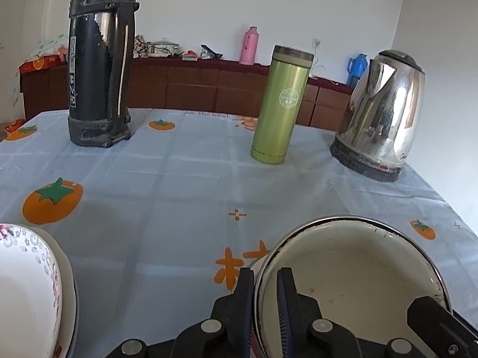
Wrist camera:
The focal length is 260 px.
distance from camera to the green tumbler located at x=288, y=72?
33.1 cm.
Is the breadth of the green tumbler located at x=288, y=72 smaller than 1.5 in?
No.
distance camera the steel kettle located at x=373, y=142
43.9 cm.
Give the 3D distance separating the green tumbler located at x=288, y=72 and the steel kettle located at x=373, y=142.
21.2 cm.
